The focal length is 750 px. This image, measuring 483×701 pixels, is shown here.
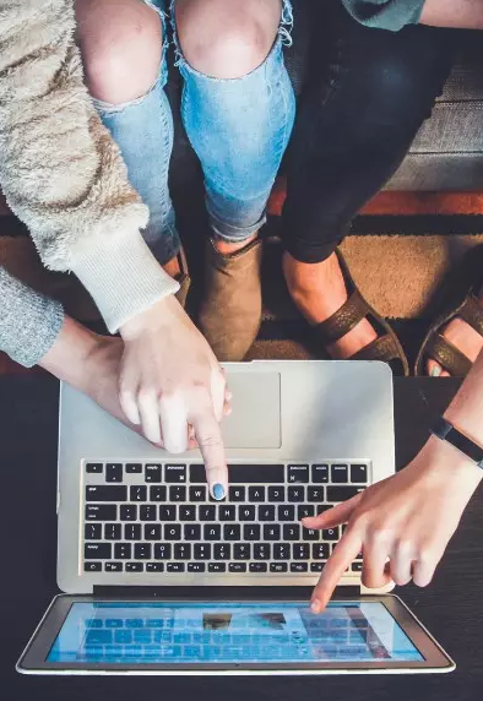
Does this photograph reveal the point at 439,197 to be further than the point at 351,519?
Yes

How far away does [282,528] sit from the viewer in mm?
801

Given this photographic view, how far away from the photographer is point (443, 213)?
1.33m

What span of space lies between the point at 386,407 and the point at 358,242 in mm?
581

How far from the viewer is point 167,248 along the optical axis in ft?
3.65

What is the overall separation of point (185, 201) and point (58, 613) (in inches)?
29.3

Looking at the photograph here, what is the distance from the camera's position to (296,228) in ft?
3.67

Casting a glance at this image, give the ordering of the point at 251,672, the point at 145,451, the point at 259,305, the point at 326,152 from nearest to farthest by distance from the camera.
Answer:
the point at 251,672, the point at 145,451, the point at 326,152, the point at 259,305

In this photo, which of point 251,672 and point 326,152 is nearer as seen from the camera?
point 251,672

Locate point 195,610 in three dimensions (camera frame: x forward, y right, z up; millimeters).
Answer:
(758, -46, -261)

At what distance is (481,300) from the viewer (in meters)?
1.23

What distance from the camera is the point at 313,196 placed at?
104 cm

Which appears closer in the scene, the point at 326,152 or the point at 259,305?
the point at 326,152

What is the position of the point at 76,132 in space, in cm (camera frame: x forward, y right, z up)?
(74, -16, 21)

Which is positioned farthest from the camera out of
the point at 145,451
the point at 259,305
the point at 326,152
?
the point at 259,305

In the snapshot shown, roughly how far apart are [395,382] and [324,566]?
22cm

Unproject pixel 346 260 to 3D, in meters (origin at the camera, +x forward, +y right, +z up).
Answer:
(1.33, 0.18, 0.16)

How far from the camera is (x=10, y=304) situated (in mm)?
772

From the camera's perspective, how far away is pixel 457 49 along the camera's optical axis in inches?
37.9

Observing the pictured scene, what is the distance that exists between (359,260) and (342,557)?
72cm

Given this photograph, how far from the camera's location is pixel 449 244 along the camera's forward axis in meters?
1.32

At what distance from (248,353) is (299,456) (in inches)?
19.3

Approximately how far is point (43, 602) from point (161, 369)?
29 cm
